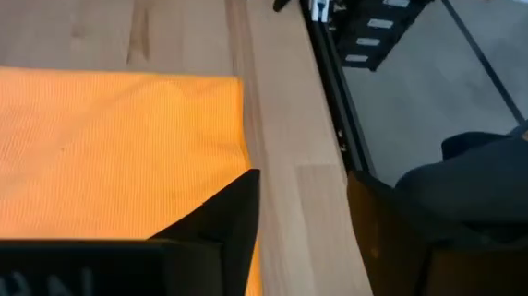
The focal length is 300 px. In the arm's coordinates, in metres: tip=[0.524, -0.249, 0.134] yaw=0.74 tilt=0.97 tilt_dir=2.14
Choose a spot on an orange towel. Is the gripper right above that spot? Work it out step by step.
Orange towel: pixel (114, 148)
Going straight down, the gripper lands at: (249, 259)
Offset right in the picture ~ -0.109 m
Offset up in the picture ~ 0.071 m
Picture right, in the arm's axes = (cos(yaw), sin(yaw)) = (cos(0.74), sin(0.74)) = (0.738, 0.674)
Picture up, in the arm's axes = (-sin(yaw), cos(yaw)) = (-0.674, 0.738)
Move = offset right * picture right + offset up * picture up = -0.109 * (0.738, 0.674) + 0.071 * (-0.674, 0.738) = (-0.128, -0.021) m
Goal = tip + move = (0.524, -0.249) + (-0.128, -0.021) = (0.396, -0.270) m
Distance to move = sqrt((-0.128)**2 + (-0.021)**2) = 0.130 m
Lined up (within 0.02 m)? 0.130 >= 0.02, so no
